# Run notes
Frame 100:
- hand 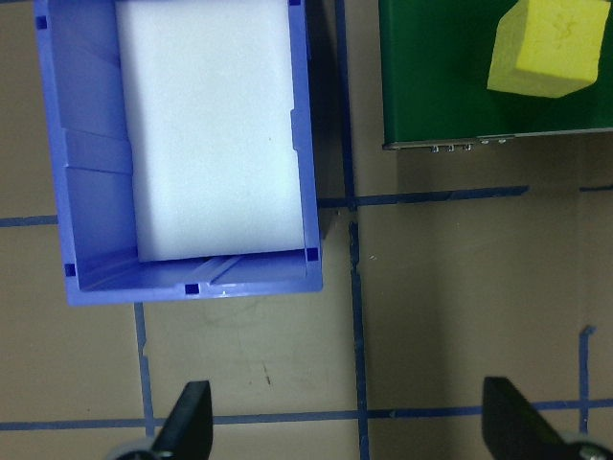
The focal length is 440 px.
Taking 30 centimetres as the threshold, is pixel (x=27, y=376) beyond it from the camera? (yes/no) yes
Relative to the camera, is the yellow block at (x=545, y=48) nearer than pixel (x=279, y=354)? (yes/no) yes
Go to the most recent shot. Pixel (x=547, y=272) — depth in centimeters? I'd say 46.7 centimetres.
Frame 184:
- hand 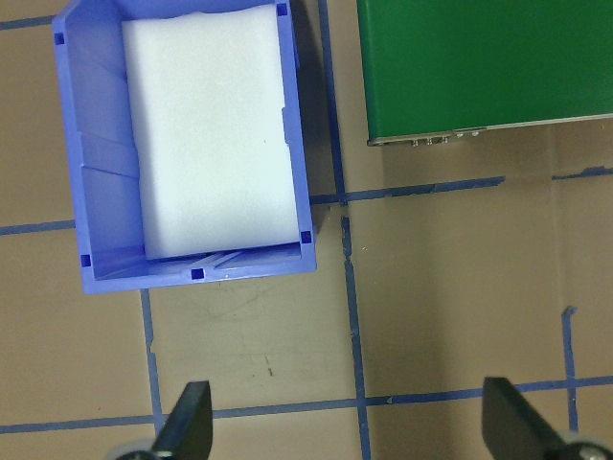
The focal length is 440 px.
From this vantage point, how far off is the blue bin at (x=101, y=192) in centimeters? The blue bin at (x=101, y=192) sits about 41.2 centimetres away.
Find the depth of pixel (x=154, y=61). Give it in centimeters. 48.4 centimetres from the camera.
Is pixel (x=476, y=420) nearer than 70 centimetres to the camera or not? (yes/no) yes
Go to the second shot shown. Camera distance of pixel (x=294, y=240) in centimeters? Estimated at 48.0 centimetres.
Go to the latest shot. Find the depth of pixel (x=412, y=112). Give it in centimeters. It's about 42.7 centimetres away.
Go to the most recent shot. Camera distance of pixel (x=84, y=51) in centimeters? About 41.0 centimetres.
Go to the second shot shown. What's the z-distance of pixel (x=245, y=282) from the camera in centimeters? Close to 51.7 centimetres.
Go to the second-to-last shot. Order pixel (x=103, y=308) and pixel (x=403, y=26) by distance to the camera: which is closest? Pixel (x=403, y=26).
